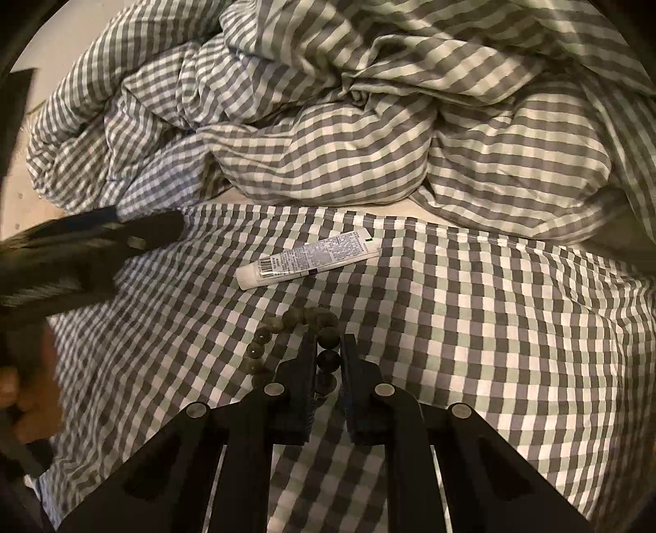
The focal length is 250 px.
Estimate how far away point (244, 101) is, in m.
0.215
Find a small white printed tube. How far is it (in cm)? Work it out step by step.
Position in the image: (345, 249)
Opposite edges: (237, 279), (378, 239)
Size in the image = sqrt((378 - 237)**2 + (279 - 239)**2) = 147 px
True size ~ 12.2 cm
Distance from the camera = focal length * true size / size in the image = 250 * 12.2 / 147 = 20.7 cm
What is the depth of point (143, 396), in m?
0.147
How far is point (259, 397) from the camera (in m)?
0.069
